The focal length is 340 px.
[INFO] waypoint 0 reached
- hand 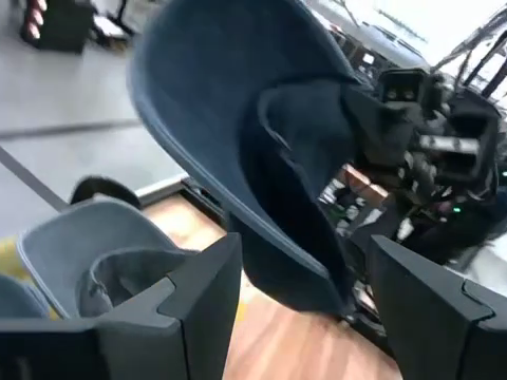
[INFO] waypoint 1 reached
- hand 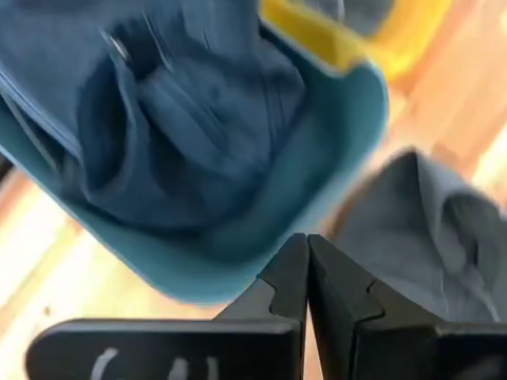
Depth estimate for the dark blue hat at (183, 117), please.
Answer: 23.3 cm
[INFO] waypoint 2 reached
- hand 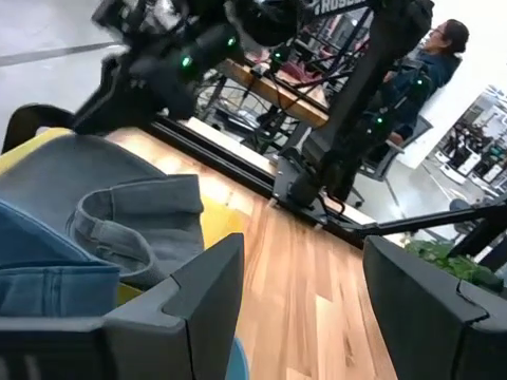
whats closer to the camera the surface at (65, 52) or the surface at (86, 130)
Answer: the surface at (86, 130)
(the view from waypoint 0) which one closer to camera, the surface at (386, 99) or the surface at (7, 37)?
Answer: the surface at (386, 99)
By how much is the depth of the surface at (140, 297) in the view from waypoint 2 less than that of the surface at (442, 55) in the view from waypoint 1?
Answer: 24.9 cm
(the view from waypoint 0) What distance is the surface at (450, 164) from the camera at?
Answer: 29.4 cm
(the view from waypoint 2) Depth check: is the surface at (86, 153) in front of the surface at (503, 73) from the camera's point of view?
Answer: yes
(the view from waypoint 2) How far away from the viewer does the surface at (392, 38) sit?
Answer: 50.7 cm
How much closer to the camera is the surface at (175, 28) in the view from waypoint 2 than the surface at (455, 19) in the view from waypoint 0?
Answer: 326.9 cm
